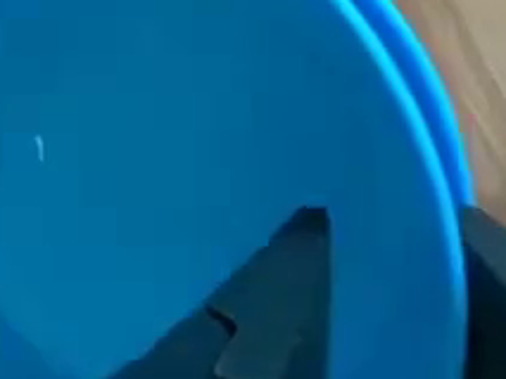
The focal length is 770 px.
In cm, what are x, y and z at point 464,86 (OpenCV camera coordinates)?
(8.7, -4.2, 30.8)

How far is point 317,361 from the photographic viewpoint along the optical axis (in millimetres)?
85

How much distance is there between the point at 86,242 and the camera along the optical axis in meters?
0.14

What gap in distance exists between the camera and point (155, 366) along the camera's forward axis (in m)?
0.07

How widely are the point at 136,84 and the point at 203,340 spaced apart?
6.4cm

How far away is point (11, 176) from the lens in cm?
14.0

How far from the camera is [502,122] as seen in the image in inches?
12.19

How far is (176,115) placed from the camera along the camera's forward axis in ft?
0.41

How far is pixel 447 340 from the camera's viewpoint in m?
0.09

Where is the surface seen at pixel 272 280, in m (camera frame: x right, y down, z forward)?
(0.002, 0.009, 0.081)

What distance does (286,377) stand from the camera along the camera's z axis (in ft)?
0.21

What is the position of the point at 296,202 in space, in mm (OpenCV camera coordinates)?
(7, 2, 120)

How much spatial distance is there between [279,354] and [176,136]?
0.210ft

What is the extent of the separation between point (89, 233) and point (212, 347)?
0.247 feet

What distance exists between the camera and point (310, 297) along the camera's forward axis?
79mm
